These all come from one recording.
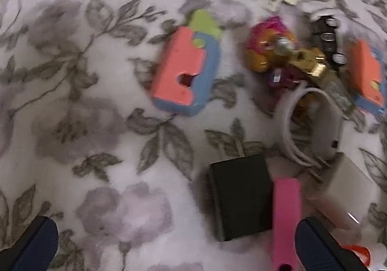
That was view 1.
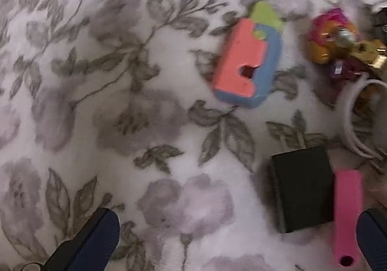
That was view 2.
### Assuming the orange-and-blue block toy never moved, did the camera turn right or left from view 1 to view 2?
left

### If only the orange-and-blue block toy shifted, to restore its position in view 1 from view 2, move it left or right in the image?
left

